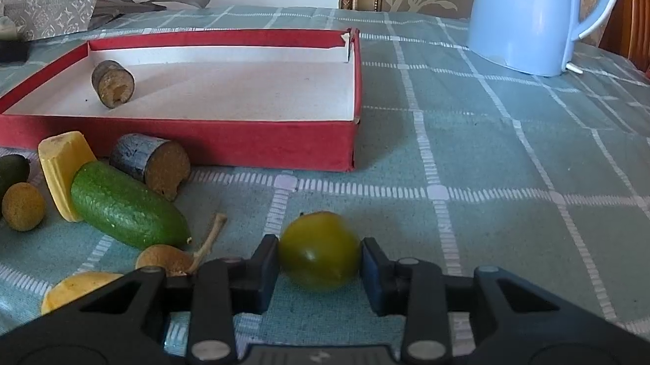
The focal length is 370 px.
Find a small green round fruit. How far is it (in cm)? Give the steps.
Location: (317, 249)
Endpoints: (295, 220), (344, 284)
Apparent size = sqrt((344 - 295)^2 + (284 - 220)^2) = 81 px
Real size: about 3.0 cm
Depth = focal length * real size / apparent size = 370 * 3.0 / 81 = 13.7 cm
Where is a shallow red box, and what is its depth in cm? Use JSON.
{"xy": [276, 97], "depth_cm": 30.1}
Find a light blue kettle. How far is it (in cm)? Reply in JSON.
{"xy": [525, 26], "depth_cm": 38.7}
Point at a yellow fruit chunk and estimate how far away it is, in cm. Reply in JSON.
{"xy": [62, 153], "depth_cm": 15.8}
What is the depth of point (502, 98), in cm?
33.6
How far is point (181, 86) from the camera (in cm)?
32.1
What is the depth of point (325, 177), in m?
0.222
